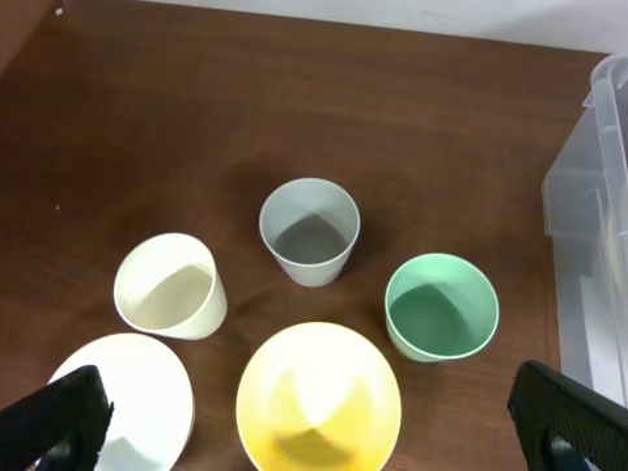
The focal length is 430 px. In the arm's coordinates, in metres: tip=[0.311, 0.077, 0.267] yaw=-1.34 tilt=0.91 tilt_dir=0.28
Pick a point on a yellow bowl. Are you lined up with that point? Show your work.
Yellow bowl: pixel (317, 393)
Spot straight below the gripper: (331, 428)
Offset right in the picture ≈ -0.012 m
Offset up in the picture ≈ 0.027 m
Picture right, in the arm's axes = (cos(yaw), sin(yaw)) = (cos(-1.34), sin(-1.34)) = (0.229, -0.973)
Picture up, in the arm's axes = (-sin(yaw), cos(yaw)) = (0.973, 0.229)
Move = offset right × picture right + offset up × picture up = -0.012 × (0.229, -0.973) + 0.027 × (0.973, 0.229) = (0.024, 0.018) m
Goal = tip + move = (0.311, 0.077) + (0.024, 0.018) = (0.335, 0.095) m
Length of the move = √(0.024² + 0.018²) = 0.030 m
Lined up (within 0.02 m)? 0.030 ≥ 0.02, so no
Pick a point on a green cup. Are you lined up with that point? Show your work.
Green cup: pixel (441, 301)
Spot straight below the gripper: (331, 428)
Offset right in the picture ≈ 0.097 m
Offset up in the picture ≈ 0.103 m
Picture right, in the arm's axes = (cos(yaw), sin(yaw)) = (cos(-1.34), sin(-1.34)) = (0.229, -0.973)
Picture up, in the arm's axes = (-sin(yaw), cos(yaw)) = (0.973, 0.229)
Move = offset right × picture right + offset up × picture up = 0.097 × (0.229, -0.973) + 0.103 × (0.973, 0.229) = (0.122, -0.071) m
Goal = tip + move = (0.311, 0.077) + (0.122, -0.071) = (0.433, 0.006) m
Length of the move = √(0.122² + (-0.071)²) = 0.141 m
Lined up (within 0.02 m)? 0.141 ≥ 0.02, so no
